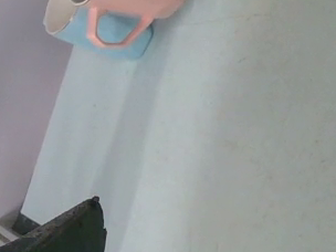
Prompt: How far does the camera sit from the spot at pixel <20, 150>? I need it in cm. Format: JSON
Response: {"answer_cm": 84.7}

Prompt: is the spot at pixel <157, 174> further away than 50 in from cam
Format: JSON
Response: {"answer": false}

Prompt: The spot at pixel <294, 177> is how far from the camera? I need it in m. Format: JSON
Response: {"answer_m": 0.409}

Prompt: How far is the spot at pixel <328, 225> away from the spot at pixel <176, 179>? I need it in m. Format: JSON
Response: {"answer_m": 0.198}

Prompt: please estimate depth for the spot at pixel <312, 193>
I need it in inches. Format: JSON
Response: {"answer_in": 15.4}

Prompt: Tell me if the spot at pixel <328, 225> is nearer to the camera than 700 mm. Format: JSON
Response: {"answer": true}

